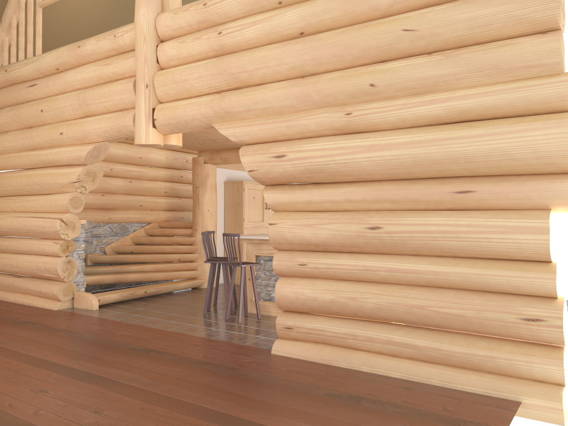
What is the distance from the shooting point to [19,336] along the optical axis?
6.40 meters

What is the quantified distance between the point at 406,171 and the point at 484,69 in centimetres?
115

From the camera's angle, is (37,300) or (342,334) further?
(37,300)

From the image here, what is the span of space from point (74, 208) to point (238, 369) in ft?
15.9

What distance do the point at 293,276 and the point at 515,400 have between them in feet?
8.31

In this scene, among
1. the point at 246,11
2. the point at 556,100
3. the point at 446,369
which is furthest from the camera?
the point at 246,11

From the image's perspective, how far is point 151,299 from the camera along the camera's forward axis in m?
9.29

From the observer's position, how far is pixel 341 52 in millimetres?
5289

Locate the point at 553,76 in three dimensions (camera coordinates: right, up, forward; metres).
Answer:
(2.30, 1.16, 4.20)

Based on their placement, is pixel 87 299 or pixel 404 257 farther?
pixel 87 299

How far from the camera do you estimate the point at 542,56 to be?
13.8ft

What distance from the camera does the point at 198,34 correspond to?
21.6ft

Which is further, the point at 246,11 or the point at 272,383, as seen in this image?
the point at 246,11

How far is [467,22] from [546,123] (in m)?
1.20

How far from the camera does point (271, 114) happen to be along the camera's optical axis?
5893 millimetres

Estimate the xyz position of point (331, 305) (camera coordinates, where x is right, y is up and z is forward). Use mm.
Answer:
(514, -996, 5273)

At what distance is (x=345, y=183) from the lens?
541cm

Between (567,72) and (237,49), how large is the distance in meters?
3.79

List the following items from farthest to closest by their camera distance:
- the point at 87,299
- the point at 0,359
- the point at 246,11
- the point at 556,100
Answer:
the point at 87,299 → the point at 246,11 → the point at 0,359 → the point at 556,100

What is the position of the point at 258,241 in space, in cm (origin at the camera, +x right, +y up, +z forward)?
(-41, -46, 791)

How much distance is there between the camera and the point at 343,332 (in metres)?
5.21

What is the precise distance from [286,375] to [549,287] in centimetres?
252

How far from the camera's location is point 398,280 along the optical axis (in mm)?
4918
